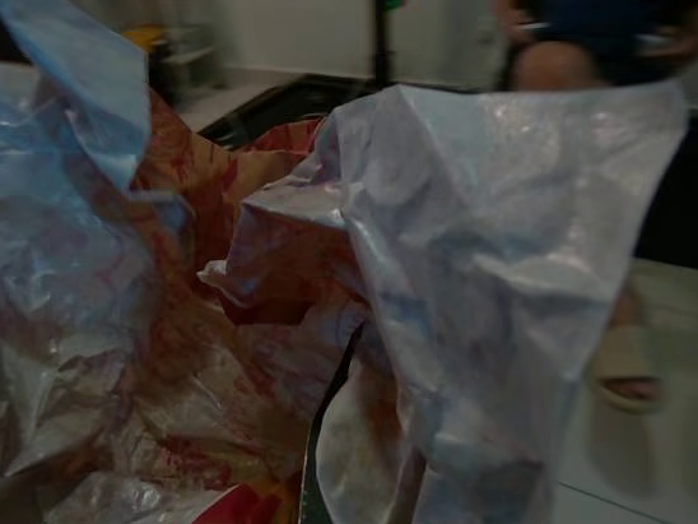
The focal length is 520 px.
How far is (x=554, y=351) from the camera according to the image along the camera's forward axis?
0.083 m

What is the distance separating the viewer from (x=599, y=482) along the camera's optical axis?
87.2 cm

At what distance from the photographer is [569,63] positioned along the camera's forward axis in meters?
0.859

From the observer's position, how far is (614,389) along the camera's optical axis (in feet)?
2.778

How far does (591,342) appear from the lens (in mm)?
82

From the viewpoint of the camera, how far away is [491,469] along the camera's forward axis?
0.285 feet

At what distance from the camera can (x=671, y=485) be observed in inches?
34.10

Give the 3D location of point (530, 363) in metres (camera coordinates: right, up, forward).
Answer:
(0.030, -0.017, 0.085)

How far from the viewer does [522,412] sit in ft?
0.281

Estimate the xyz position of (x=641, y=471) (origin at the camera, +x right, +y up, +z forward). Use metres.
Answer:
(0.496, -0.354, 0.878)

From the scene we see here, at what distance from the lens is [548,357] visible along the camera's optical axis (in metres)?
0.084
